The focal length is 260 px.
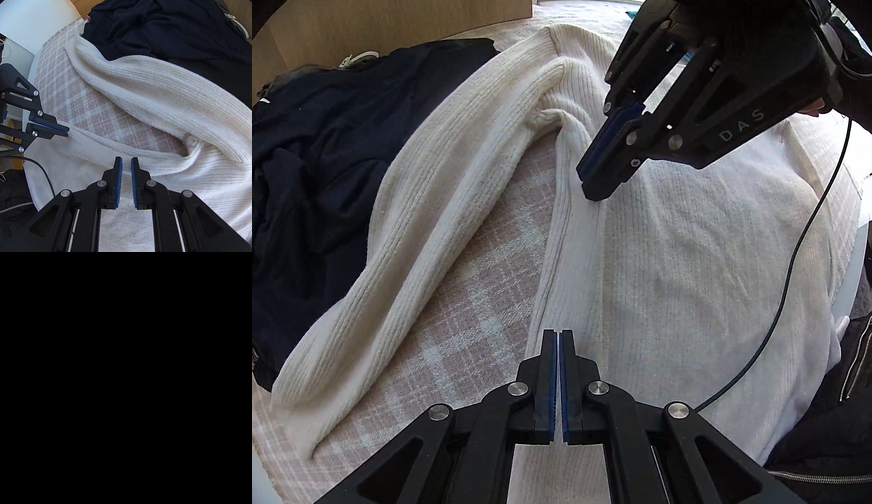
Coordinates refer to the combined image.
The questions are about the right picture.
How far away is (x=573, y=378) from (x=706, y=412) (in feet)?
0.512

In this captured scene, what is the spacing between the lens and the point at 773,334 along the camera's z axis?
0.574 ft

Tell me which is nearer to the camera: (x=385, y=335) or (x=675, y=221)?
(x=385, y=335)

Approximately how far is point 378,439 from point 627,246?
256 millimetres

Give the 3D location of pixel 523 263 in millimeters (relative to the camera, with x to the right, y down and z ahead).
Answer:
(-26, 7, 172)

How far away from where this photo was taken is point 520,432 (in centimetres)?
6.2

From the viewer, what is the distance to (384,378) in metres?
0.141

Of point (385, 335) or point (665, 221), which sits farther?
point (665, 221)

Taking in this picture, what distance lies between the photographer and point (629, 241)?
17.9cm

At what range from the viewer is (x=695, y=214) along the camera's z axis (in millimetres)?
191

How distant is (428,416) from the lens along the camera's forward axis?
0.190ft

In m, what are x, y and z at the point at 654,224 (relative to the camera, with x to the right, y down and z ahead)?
(0.070, -0.021, 0.183)

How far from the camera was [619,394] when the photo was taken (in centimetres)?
7.2

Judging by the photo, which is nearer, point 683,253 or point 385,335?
point 385,335

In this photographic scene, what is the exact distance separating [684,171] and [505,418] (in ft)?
0.734

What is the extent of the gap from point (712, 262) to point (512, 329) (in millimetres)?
162

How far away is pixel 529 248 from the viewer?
0.575 ft
